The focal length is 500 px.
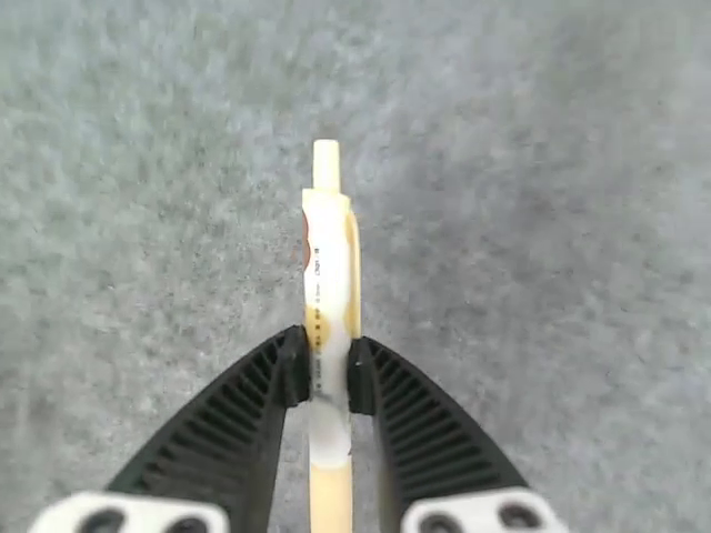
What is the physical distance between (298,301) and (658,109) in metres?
0.17

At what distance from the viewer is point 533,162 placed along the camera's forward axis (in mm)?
201

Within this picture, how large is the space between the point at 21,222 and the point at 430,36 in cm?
15.9

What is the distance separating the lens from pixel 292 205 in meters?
0.18

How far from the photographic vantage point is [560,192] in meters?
0.20

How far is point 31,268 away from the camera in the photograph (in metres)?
0.17

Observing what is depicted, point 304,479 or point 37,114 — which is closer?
point 37,114

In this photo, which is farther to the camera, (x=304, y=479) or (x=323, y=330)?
(x=304, y=479)

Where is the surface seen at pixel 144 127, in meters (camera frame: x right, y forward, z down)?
(-0.077, 0.173, -0.048)

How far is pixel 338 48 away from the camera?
184 millimetres

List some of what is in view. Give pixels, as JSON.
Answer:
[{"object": "cream pen", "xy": [330, 278]}]

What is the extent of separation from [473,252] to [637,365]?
0.294 feet

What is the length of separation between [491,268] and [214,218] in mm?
108

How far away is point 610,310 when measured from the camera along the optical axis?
212mm

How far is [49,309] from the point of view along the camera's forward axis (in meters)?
0.17

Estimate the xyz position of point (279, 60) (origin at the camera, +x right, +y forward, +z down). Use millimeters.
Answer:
(-32, 180, -74)

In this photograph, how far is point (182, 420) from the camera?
93 millimetres

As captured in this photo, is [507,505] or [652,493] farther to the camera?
[652,493]
